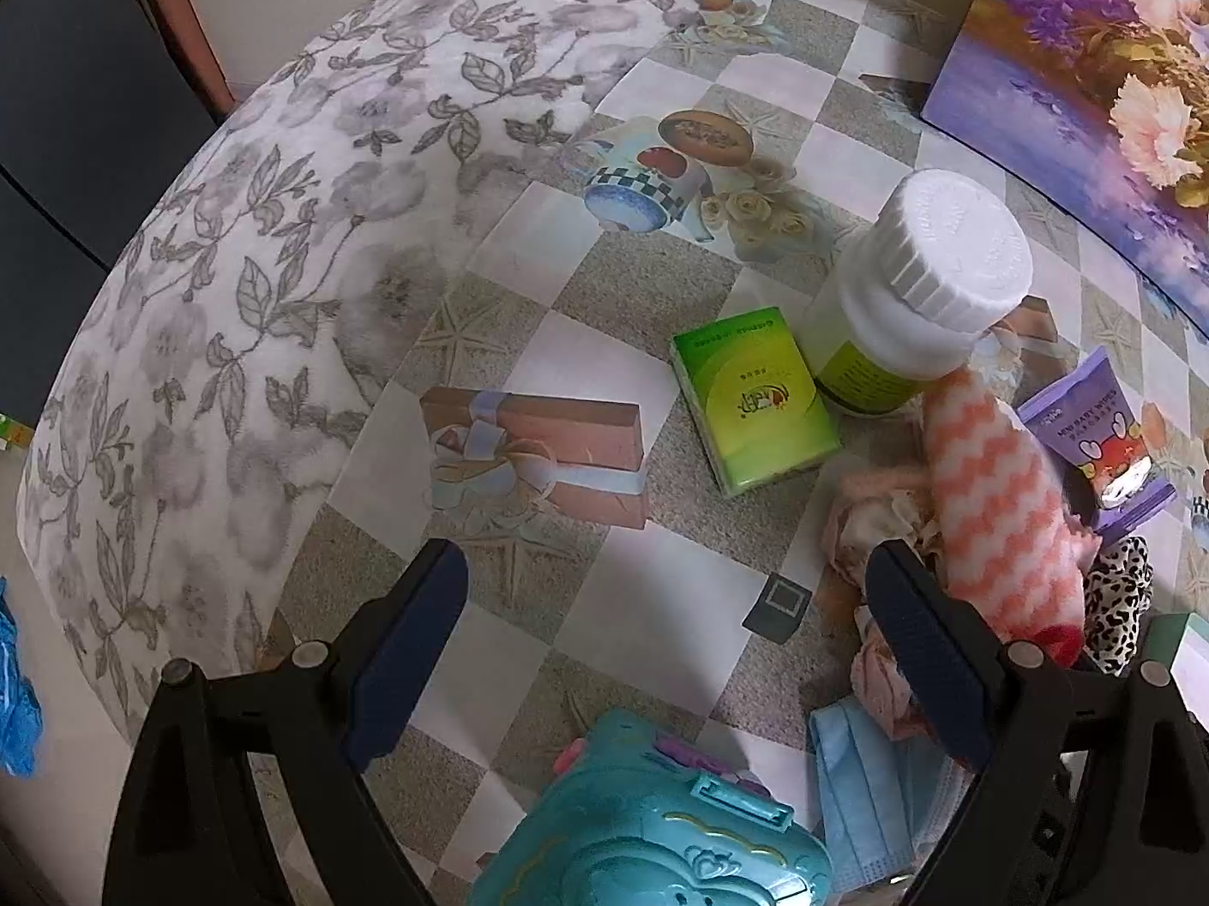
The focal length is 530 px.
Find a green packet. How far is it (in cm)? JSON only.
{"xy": [762, 420], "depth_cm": 18.8}
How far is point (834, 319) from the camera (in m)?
0.171
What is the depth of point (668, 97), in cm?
27.3
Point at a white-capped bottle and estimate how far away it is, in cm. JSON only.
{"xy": [901, 312], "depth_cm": 14.3}
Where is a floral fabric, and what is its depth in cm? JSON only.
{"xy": [225, 370], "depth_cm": 20.5}
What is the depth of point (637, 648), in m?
0.181
